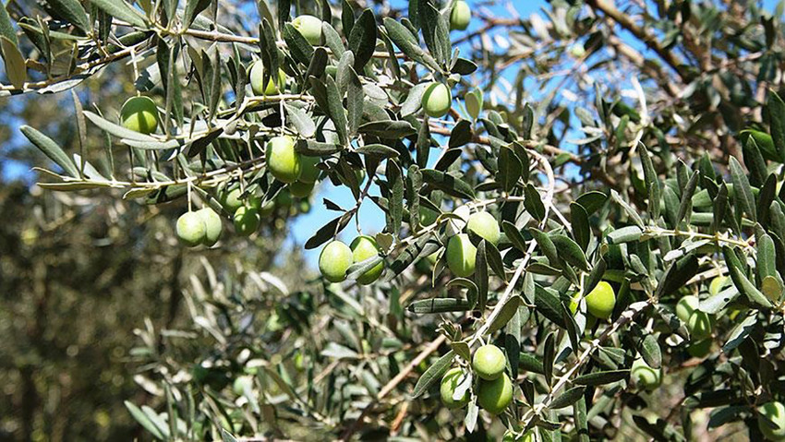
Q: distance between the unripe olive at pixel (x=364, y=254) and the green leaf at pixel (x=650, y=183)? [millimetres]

146 mm

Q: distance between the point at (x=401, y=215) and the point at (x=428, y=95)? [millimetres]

65 mm

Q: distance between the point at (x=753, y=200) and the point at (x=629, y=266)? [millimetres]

69 mm

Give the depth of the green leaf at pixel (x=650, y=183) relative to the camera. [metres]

0.500 m

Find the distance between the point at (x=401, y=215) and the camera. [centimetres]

48.9 cm

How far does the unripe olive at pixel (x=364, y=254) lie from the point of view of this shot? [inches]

20.1 in

